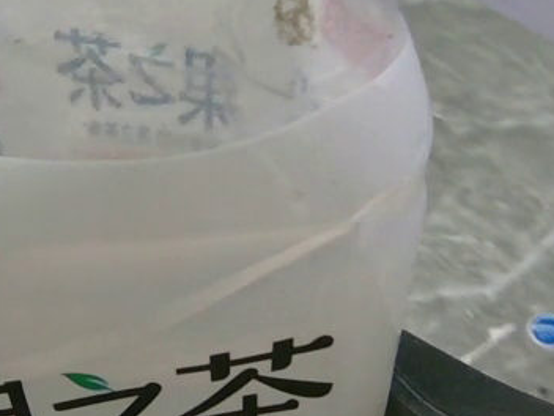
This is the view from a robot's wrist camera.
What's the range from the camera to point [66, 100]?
61 mm

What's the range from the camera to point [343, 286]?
73 mm

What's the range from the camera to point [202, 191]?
64 mm

